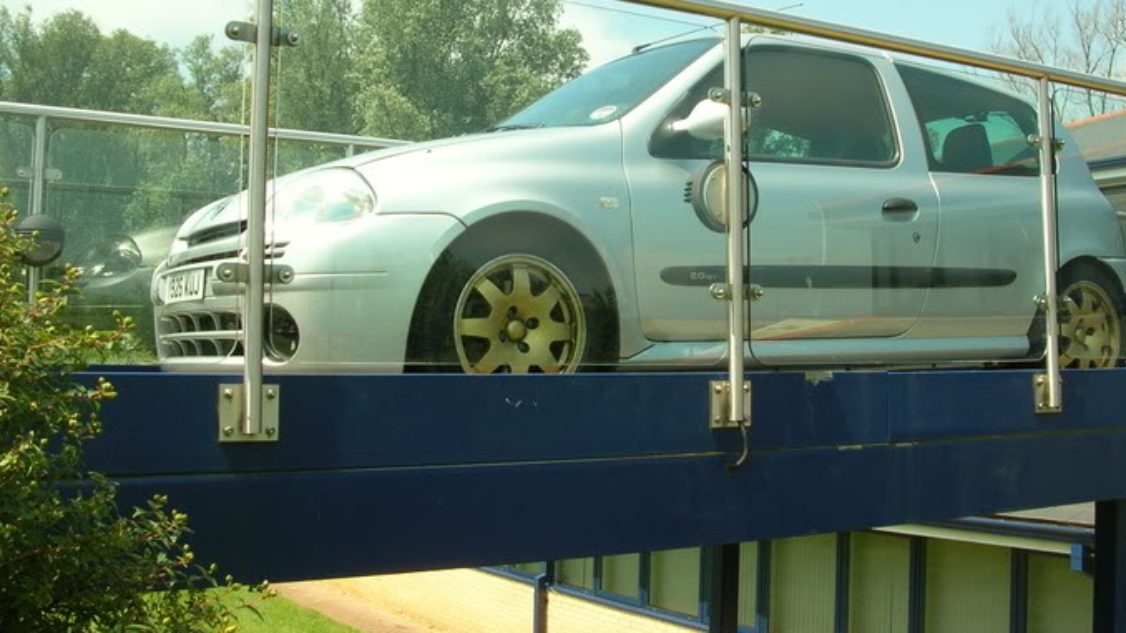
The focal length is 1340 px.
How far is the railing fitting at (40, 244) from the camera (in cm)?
485.0
